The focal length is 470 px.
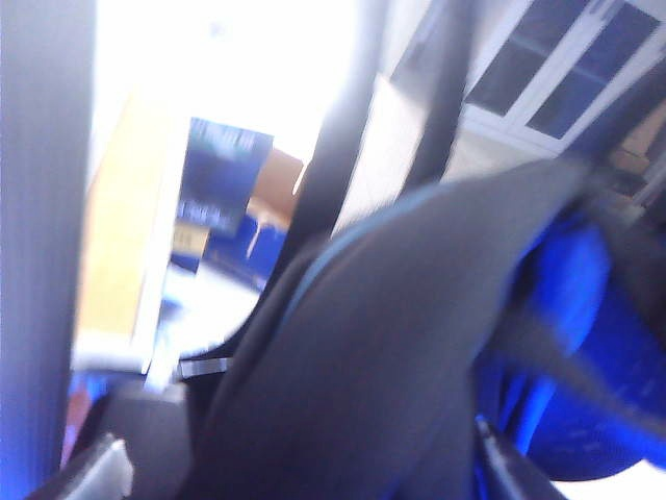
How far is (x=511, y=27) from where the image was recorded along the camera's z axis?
2.302 meters

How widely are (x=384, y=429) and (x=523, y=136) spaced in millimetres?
2914

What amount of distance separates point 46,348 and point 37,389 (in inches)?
0.88

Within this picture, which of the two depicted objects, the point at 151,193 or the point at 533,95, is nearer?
the point at 151,193

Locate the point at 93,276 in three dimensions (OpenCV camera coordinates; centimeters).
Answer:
(-13.0, 1.3, 24.9)

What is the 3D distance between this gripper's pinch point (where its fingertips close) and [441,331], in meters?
0.042

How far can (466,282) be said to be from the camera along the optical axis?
0.389 ft

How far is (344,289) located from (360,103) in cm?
23.0

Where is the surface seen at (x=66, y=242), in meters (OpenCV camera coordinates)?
(-0.069, -0.002, 0.119)

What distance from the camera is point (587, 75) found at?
8.114ft

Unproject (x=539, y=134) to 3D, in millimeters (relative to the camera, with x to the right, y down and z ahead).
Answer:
(1131, -666, 2716)

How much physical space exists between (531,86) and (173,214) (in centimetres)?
261.4

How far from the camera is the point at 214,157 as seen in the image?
79.5cm

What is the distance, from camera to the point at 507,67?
2.432 m

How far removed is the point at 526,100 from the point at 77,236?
2.807m

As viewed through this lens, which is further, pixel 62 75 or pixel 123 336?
pixel 123 336

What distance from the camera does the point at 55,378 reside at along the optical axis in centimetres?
15.6

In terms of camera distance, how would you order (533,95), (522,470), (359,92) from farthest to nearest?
(533,95) → (359,92) → (522,470)

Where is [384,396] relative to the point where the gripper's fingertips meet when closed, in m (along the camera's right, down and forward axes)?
(0.019, -0.005, 0.014)

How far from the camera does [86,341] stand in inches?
8.89

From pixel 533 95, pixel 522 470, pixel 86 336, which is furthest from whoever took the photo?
pixel 533 95

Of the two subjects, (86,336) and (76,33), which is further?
(86,336)

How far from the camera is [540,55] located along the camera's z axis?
239.4 cm

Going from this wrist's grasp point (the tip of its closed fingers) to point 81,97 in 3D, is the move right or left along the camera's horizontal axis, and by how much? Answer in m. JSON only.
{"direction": "left", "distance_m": 0.042}

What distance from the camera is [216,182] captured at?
82.4 centimetres

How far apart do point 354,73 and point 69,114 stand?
24.6 centimetres
